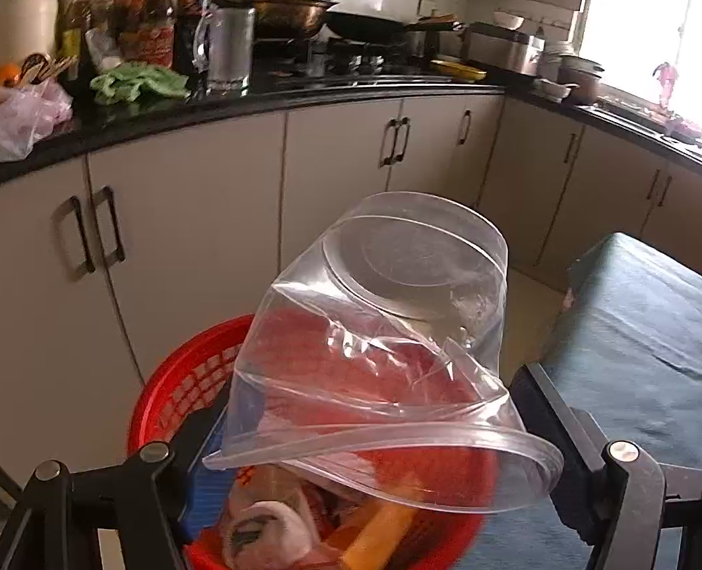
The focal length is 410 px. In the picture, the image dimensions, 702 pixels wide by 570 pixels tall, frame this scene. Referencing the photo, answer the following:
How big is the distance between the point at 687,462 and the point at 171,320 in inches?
31.95

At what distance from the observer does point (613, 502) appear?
0.058 metres

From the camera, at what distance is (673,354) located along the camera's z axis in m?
0.294

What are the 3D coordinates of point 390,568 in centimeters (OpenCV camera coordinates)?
(1.7, 15.4, 18.0)

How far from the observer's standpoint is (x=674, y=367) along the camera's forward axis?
280 mm

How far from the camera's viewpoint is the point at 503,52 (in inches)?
53.58

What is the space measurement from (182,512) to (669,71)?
204.2cm

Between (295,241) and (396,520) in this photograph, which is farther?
(295,241)

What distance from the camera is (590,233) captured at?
4.718 feet

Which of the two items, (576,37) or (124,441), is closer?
(124,441)

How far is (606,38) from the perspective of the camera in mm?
1481

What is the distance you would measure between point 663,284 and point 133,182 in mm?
764

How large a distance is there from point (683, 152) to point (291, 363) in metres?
1.650

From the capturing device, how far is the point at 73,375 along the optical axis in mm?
603

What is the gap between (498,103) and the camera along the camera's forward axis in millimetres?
1430

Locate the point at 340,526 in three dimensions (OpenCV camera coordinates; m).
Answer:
(-0.010, 0.152, 0.224)

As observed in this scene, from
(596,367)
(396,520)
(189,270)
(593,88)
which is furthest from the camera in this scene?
(593,88)

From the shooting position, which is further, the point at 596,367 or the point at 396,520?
the point at 596,367

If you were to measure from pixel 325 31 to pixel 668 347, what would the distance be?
1.334m

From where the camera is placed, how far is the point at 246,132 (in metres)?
0.672

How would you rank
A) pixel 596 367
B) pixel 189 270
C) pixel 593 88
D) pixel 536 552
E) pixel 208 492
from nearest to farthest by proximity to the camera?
pixel 208 492 → pixel 536 552 → pixel 596 367 → pixel 189 270 → pixel 593 88

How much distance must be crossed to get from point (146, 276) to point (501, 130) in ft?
4.819

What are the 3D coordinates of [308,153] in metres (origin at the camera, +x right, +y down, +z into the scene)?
(-0.093, -0.276, 0.822)
